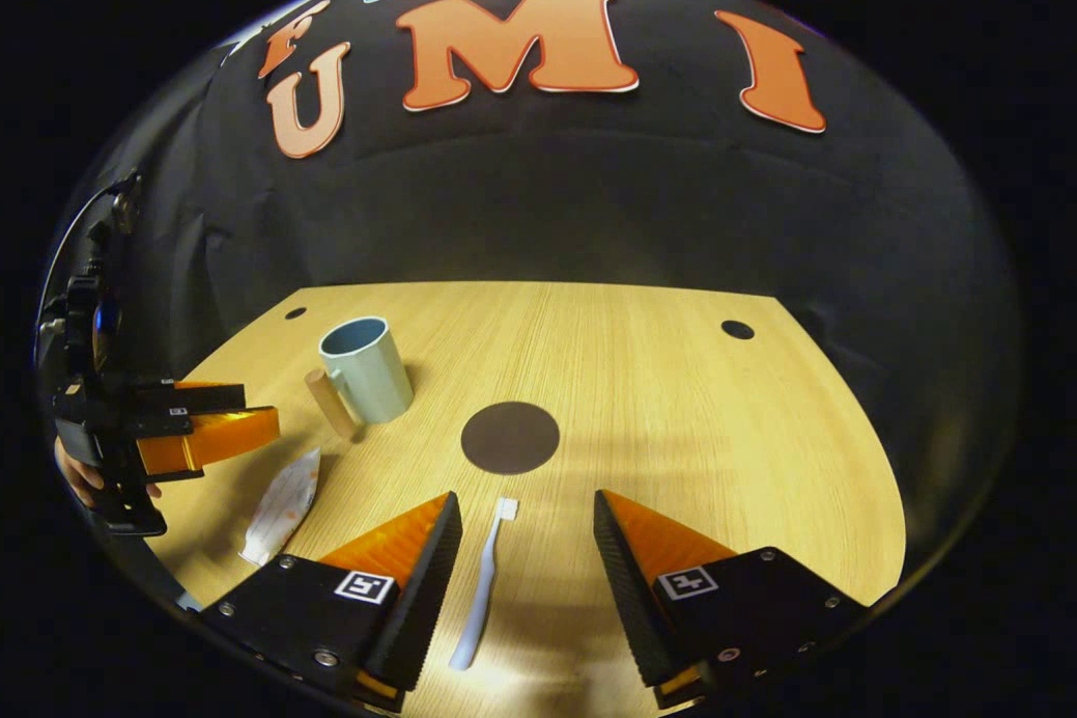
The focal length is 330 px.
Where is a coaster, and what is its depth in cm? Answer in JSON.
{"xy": [510, 438], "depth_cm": 29.2}
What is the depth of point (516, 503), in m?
0.235
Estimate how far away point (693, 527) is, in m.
0.197
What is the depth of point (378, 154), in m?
0.443
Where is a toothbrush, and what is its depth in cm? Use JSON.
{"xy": [484, 583], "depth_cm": 17.4}
